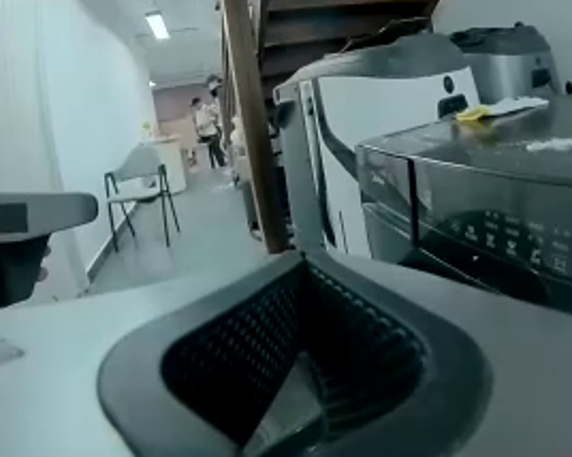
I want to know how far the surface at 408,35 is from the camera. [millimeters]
763 millimeters
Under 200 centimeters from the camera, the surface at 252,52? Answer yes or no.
yes
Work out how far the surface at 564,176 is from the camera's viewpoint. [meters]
0.218 meters
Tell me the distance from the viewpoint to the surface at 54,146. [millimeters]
1793 millimeters
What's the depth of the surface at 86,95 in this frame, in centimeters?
235.4 centimeters
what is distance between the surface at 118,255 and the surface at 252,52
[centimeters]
180.1 centimeters
